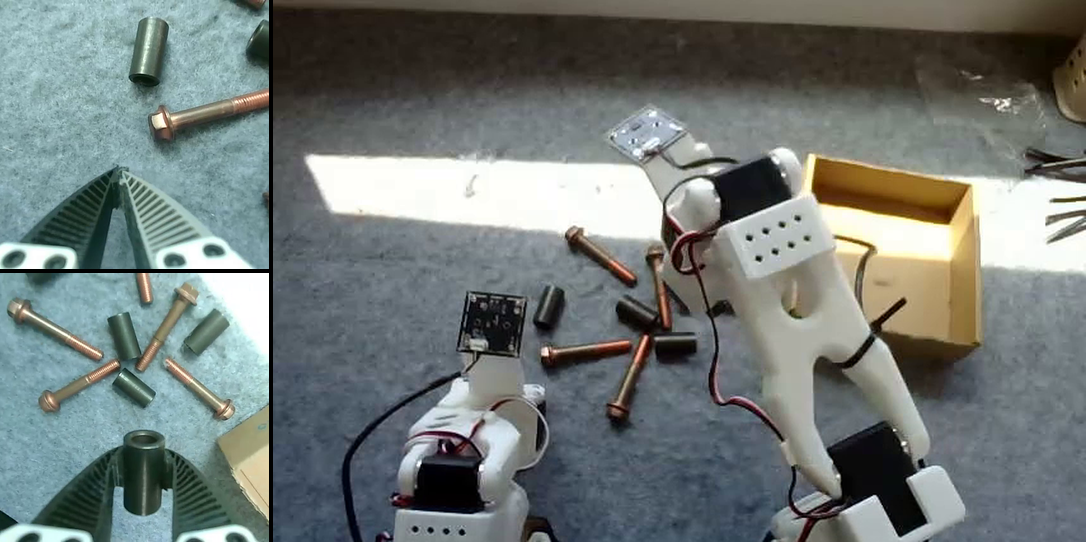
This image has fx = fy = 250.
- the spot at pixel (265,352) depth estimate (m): 0.203
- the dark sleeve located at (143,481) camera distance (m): 0.113
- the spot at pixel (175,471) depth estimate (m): 0.106
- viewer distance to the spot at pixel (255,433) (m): 0.195
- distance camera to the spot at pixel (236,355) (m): 0.206
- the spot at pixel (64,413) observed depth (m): 0.234
